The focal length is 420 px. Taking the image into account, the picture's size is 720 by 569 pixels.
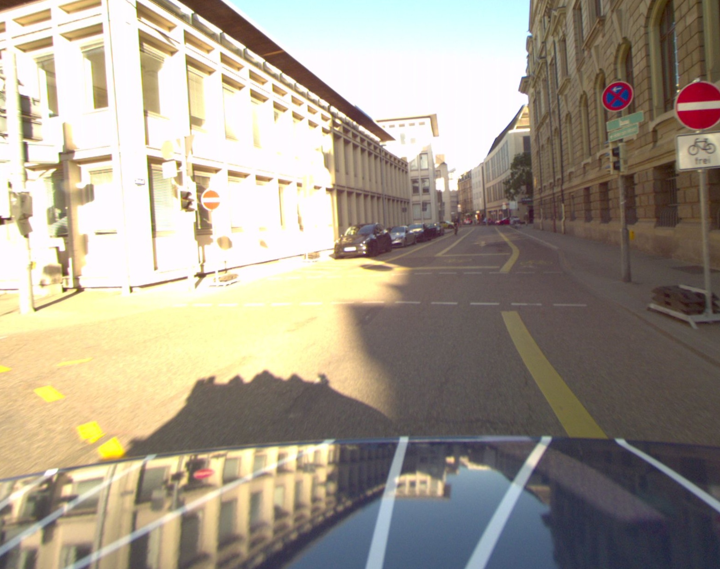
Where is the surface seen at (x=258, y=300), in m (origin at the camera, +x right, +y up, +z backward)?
(-2.36, -0.33, -10.63)

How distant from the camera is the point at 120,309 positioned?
36.7 ft

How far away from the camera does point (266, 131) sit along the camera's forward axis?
1938 centimetres

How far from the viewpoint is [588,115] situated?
20.0 meters

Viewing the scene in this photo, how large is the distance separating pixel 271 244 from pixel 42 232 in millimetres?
8153

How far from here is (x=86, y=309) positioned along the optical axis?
37.4ft

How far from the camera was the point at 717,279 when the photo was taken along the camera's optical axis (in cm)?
813

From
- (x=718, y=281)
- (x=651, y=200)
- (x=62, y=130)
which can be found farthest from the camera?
(x=62, y=130)

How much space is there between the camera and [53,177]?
13.7 m

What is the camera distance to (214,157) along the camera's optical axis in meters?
16.0

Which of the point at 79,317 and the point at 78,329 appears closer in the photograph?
the point at 78,329

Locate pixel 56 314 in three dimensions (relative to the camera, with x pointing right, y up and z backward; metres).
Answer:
(-7.07, -0.61, -10.97)

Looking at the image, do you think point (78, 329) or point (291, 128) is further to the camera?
point (291, 128)

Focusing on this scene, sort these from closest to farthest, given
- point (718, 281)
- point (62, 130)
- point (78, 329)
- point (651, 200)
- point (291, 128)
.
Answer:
point (718, 281) → point (78, 329) → point (651, 200) → point (62, 130) → point (291, 128)

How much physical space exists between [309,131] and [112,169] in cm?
1280

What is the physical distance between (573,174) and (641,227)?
12259mm

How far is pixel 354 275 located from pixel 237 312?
5.26m

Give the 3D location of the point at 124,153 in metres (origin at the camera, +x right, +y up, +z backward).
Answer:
(-6.44, 3.66, -12.02)

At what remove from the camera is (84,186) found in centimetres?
1320

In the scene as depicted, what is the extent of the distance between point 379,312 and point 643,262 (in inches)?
343

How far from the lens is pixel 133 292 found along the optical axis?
12.9 meters

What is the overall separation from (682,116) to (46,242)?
16.6m

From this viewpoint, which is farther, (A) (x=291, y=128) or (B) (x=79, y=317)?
(A) (x=291, y=128)
